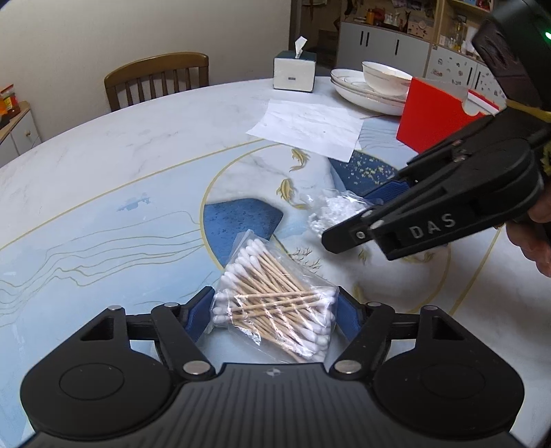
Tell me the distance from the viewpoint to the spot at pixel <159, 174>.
26.7 cm.
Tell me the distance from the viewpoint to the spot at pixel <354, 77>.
47.2 cm.
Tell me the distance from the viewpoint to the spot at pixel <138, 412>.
3.9 cm.
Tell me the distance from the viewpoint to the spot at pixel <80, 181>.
25.9 cm.
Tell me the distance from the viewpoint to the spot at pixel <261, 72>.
117.8 cm.
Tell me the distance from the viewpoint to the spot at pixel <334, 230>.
15.5 cm.
